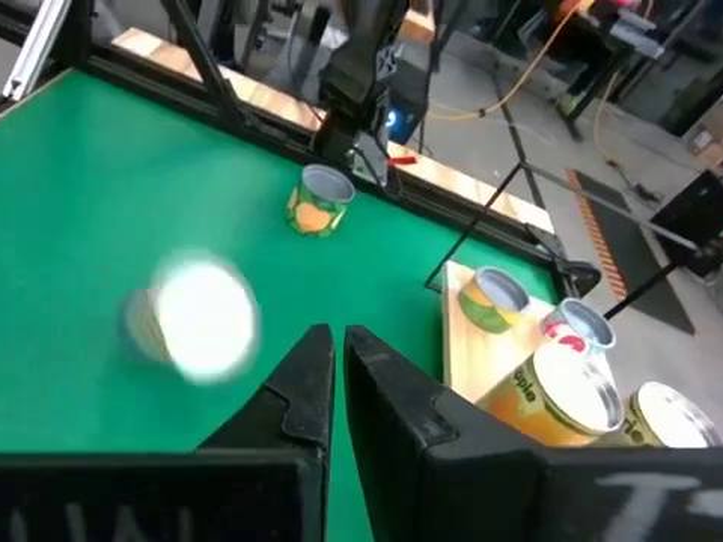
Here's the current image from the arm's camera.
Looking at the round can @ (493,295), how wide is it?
My estimate is 6.1 centimeters.
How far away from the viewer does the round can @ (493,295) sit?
The depth is 50.0 centimeters.
